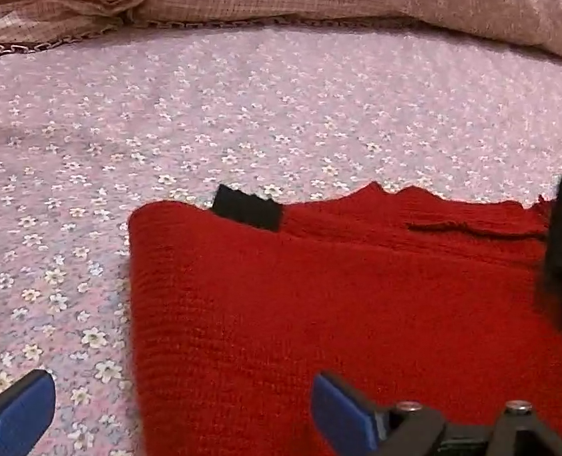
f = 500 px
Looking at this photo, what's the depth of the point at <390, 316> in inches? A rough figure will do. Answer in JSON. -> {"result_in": 8}
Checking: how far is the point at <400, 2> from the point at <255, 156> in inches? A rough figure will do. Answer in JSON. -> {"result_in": 14}
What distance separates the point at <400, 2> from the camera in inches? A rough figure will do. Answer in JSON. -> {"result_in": 23}
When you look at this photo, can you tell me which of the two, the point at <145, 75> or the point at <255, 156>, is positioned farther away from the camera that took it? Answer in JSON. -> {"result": "point at <145, 75>"}
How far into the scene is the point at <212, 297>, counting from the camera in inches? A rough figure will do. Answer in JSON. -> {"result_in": 8}
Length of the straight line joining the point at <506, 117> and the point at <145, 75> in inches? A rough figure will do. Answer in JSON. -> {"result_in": 14}
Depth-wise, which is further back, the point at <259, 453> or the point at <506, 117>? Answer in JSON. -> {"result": "point at <506, 117>"}
